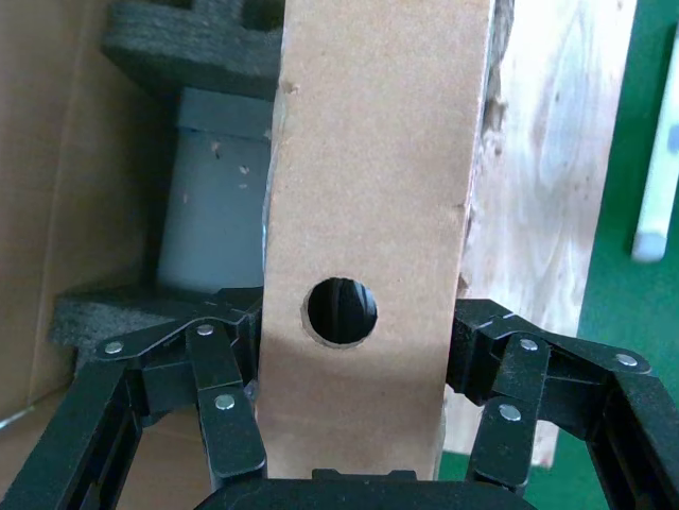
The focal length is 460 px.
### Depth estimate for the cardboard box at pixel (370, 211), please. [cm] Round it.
12cm

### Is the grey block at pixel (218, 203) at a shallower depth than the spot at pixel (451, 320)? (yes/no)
no

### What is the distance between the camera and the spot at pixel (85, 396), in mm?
88mm

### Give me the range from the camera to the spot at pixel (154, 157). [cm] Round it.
54cm

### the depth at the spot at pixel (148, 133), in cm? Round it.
51cm

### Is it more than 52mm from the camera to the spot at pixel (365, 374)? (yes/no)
yes

